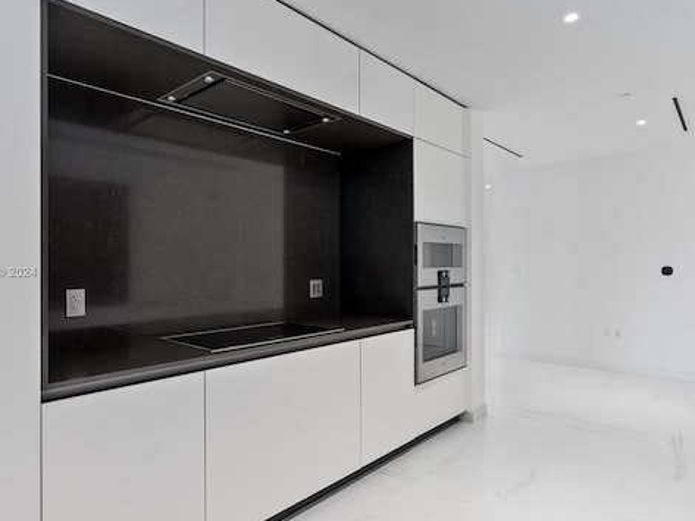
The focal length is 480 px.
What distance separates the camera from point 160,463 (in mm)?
1650

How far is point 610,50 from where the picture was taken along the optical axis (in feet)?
9.43

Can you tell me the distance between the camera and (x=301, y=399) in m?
2.23

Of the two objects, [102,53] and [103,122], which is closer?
[102,53]

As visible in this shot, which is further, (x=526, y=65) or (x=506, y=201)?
(x=506, y=201)

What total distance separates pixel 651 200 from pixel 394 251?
154 inches

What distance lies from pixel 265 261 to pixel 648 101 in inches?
126

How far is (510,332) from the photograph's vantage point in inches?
261

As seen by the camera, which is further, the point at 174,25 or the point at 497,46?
the point at 497,46

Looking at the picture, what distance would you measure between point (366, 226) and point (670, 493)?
7.51 ft

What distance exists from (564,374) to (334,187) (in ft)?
12.4

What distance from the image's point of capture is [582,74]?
3.24m

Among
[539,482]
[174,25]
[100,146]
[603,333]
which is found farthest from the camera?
[603,333]

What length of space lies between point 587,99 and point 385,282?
2091 mm

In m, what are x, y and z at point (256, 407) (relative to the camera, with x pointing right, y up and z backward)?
(-0.39, -0.62, -2.01)

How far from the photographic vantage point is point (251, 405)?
6.52 ft

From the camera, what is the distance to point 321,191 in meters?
3.31

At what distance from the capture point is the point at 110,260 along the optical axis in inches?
83.3

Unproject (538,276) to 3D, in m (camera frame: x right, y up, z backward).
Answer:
(2.43, -0.21, -6.37)

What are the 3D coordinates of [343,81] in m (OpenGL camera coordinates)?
(-0.03, 0.94, -2.56)

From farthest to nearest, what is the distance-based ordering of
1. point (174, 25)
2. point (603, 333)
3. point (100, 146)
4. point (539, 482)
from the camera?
point (603, 333) > point (539, 482) > point (100, 146) > point (174, 25)

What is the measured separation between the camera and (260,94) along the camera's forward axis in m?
2.23

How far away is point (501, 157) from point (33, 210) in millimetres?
5355
